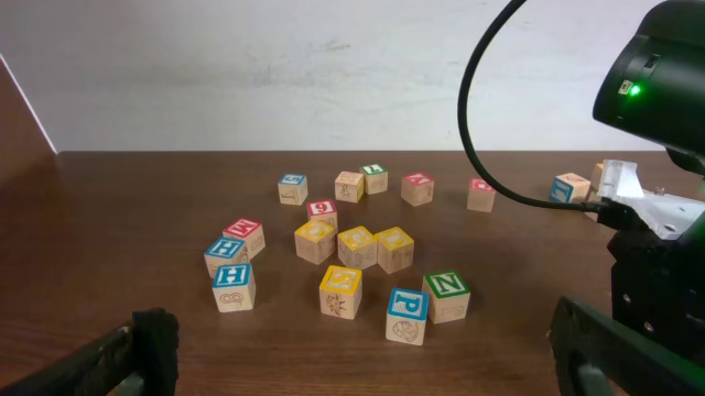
Prompt: In image terms, which way, right or left, should the gripper shift to go from the blue-faced cube at (234, 281) over to the stray cube at (408, 311)?
Response: right

Prompt: If this photo were flipped top to bottom, which half would the blue-faced cube at (234, 281) appear in, left or right?
Response: left

